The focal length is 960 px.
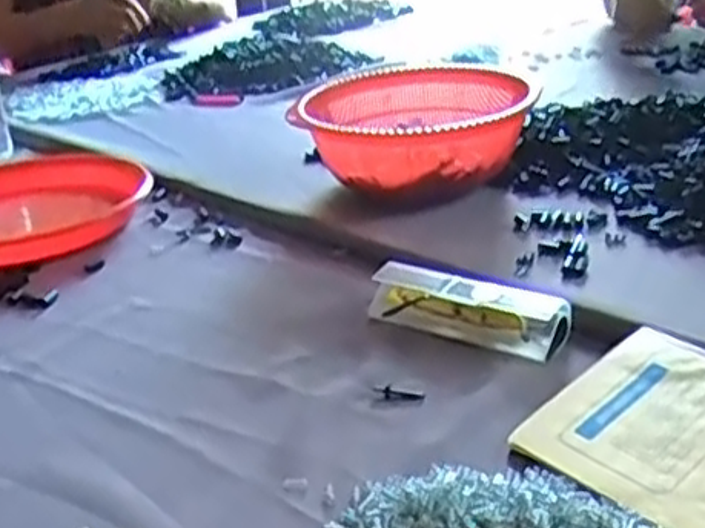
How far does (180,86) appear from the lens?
1486mm

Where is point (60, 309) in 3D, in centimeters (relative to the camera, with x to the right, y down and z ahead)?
(-25.1, 3.9, 84.0)

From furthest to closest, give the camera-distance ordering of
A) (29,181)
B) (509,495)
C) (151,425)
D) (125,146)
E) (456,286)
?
1. (125,146)
2. (29,181)
3. (456,286)
4. (151,425)
5. (509,495)

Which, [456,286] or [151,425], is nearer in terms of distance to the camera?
[151,425]

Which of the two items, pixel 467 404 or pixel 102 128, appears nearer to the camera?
pixel 467 404

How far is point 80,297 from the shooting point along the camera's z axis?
86.1cm

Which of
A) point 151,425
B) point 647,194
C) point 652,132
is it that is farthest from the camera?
point 652,132

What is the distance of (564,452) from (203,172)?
0.66 m

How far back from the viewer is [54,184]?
111.1 centimetres

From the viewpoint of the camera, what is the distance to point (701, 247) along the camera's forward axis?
79.0 cm

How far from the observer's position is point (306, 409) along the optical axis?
0.66m

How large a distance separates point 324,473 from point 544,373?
0.18 m

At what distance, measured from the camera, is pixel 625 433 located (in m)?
0.58

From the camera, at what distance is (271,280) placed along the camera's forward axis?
0.86m

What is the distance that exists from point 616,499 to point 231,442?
248 mm

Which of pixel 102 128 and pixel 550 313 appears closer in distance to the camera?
pixel 550 313

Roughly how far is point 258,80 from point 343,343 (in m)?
0.77

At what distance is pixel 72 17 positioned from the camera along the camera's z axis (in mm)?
1863

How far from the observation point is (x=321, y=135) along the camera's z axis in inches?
36.46

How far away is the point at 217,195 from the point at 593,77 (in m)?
0.68

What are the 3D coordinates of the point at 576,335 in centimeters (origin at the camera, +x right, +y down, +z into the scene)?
(17.0, 5.4, 72.2)

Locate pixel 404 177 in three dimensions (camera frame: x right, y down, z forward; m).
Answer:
(0.049, -0.081, 0.901)

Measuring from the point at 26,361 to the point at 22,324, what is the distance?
66 mm
